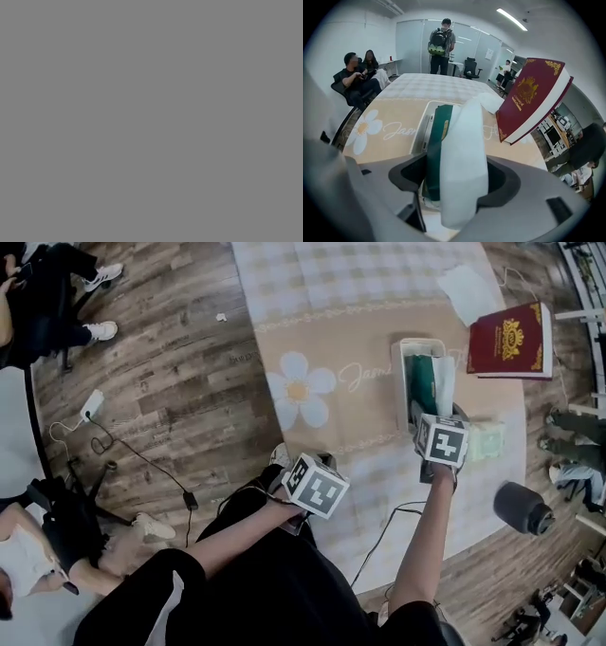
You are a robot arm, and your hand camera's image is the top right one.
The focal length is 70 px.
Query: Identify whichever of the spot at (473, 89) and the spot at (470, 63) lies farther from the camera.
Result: the spot at (470, 63)
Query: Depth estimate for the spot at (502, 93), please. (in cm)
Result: around 307.7 centimeters
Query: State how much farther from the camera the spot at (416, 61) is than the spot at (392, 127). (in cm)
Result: around 211.1 centimeters
